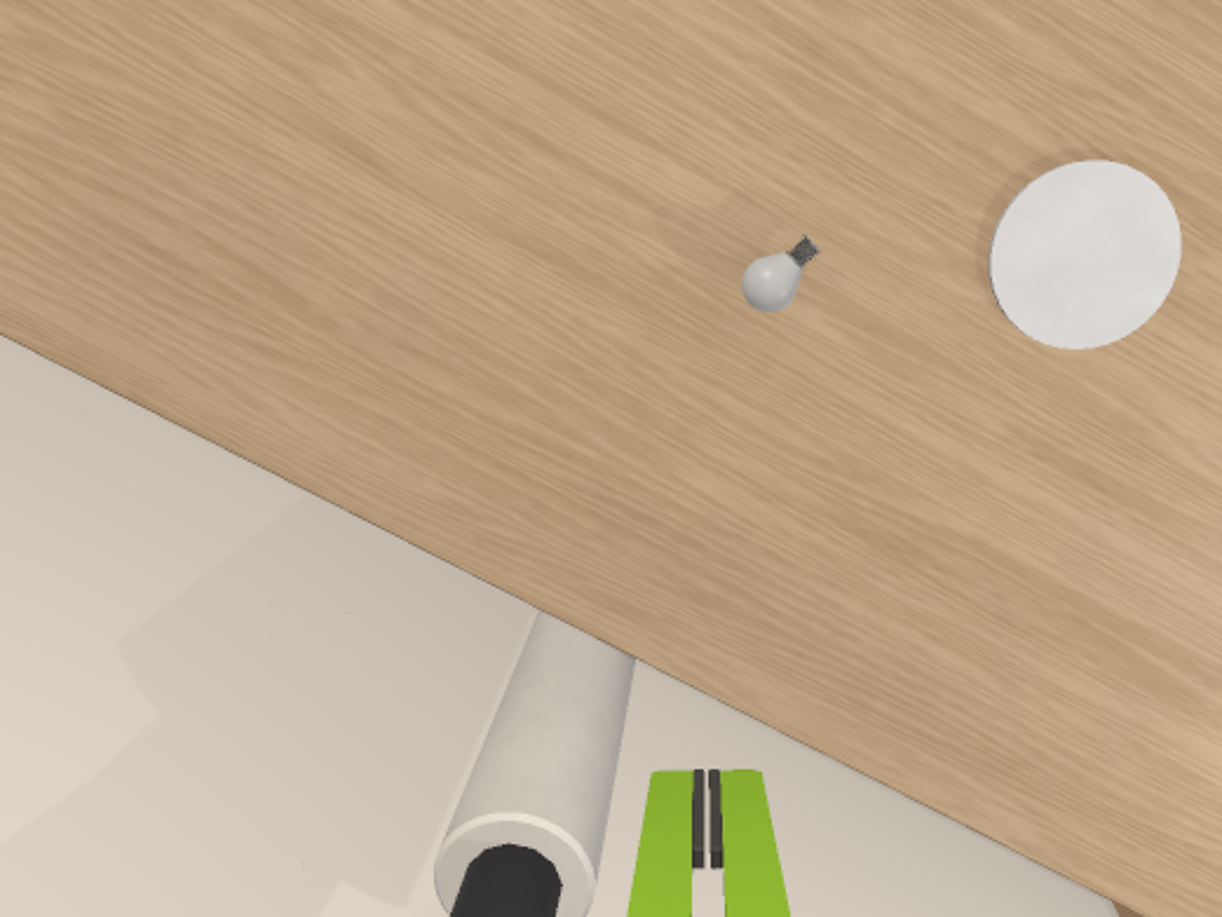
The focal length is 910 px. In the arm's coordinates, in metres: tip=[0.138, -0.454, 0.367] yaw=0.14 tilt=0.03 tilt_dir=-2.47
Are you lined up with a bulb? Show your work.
Bulb: pixel (777, 277)
Going straight down, the gripper lands at: (716, 384)
Offset right in the image ≈ 0.028 m
Offset up in the image ≈ 0.054 m
Image right, in the arm's axes = (cos(yaw), sin(yaw)) = (cos(0.14), sin(0.14)) = (0.990, 0.140)
Image up, in the arm's axes = (-sin(yaw), cos(yaw)) = (-0.140, 0.990)
Move = offset right × image right + offset up × image up = 0.028 × (0.990, 0.140) + 0.054 × (-0.140, 0.990) = (0.020, 0.057) m
New position = tip + move = (0.138, -0.454) + (0.020, 0.057) = (0.158, -0.397) m
Distance to move = √(0.020² + 0.057²) = 0.060 m
Lined up (within 0.02 m)? 0.060 ≥ 0.02, so no
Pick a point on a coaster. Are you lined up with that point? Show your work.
Coaster: pixel (1084, 254)
Going straight down, the gripper lands at: (716, 384)
Offset right in the image ≈ 0.169 m
Offset up in the image ≈ 0.060 m
Image right, in the arm's axes = (cos(yaw), sin(yaw)) = (cos(0.14), sin(0.14)) = (0.990, 0.140)
Image up, in the arm's axes = (-sin(yaw), cos(yaw)) = (-0.140, 0.990)
Move = offset right × image right + offset up × image up = 0.169 × (0.990, 0.140) + 0.060 × (-0.140, 0.990) = (0.159, 0.083) m
New position = tip + move = (0.138, -0.454) + (0.159, 0.083) = (0.297, -0.371) m
Distance to move = √(0.159² + 0.083²) = 0.179 m
Lined up (within 0.02 m)? 0.179 ≥ 0.02, so no
